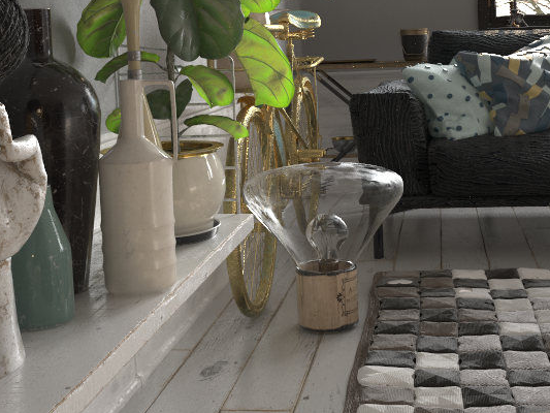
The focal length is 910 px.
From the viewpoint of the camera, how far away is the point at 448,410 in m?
1.90

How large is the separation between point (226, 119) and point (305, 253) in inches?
24.6

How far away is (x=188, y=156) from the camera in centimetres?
176

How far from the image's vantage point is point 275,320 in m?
2.60

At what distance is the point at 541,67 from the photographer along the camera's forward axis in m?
3.27

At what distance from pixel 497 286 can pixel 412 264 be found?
0.42 m

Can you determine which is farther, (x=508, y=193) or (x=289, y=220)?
(x=508, y=193)

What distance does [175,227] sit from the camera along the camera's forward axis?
70.0 inches

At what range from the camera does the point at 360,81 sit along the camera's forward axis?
4.76m

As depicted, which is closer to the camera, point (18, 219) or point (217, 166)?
point (18, 219)

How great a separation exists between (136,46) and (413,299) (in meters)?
1.36

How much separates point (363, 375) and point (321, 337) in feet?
1.16

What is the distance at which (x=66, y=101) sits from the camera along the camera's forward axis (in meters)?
1.39

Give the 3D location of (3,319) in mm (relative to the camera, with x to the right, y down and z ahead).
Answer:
(-325, 133, 1146)

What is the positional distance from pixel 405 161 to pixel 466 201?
9.9 inches

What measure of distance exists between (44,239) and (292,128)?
1924 mm

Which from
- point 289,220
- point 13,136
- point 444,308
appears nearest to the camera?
point 13,136

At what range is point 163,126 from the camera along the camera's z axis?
238cm

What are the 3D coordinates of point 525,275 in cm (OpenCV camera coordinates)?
(78, 21, 283)

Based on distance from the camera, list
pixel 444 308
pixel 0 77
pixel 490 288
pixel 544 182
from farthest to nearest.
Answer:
pixel 544 182 > pixel 490 288 > pixel 444 308 > pixel 0 77

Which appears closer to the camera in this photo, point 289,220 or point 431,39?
point 289,220

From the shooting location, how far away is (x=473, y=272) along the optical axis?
290 cm

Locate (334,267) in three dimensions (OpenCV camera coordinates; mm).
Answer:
(158, 158, 2424)
